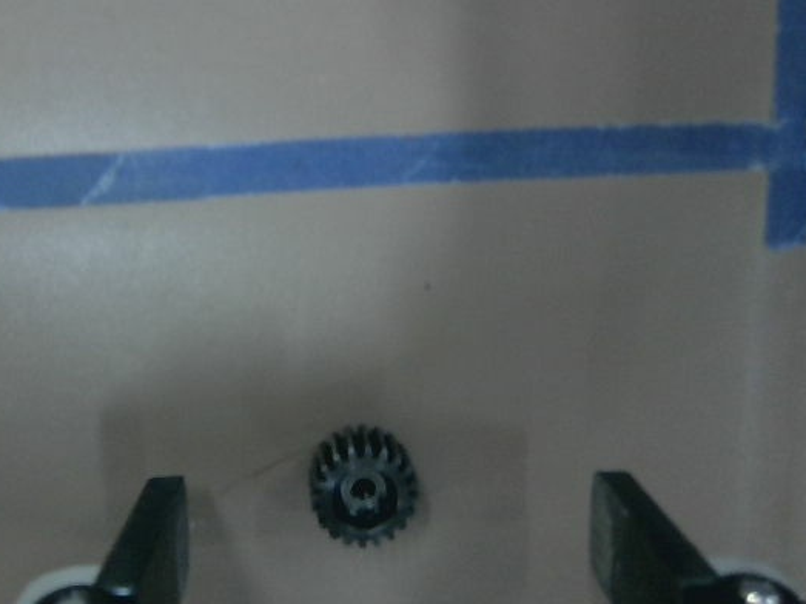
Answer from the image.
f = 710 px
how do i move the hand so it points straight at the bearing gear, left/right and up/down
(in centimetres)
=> left by 0.5, up by 0.8
